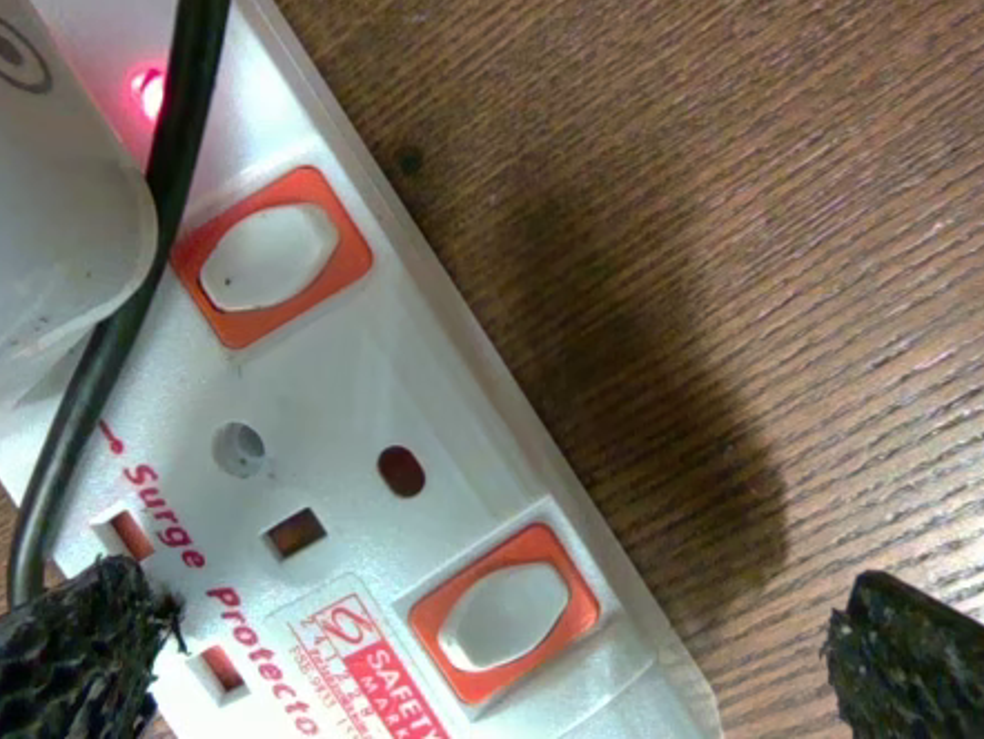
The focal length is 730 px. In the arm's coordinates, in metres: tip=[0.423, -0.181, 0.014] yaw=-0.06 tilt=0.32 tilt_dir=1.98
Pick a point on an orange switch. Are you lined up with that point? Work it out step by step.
Orange switch: pixel (508, 604)
Where the gripper would land: (501, 601)
Offset right in the picture ≈ 0.001 m
Offset up in the picture ≈ 0.001 m
Picture right, in the arm's axes = (cos(yaw), sin(yaw)) = (cos(-0.06), sin(-0.06)) = (0.998, -0.060)
Picture up, in the arm's axes = (-sin(yaw), cos(yaw)) = (0.060, 0.998)
Move = offset right · picture right + offset up · picture up = 0.001 · (0.998, -0.060) + 0.001 · (0.060, 0.998) = (0.001, 0.001) m
Goal = tip + move = (0.423, -0.181) + (0.001, 0.001) = (0.424, -0.180) m
Distance to move = √(0.001² + 0.001²) = 0.001 m
Lined up (within 0.02 m)? 0.001 < 0.02, so yes
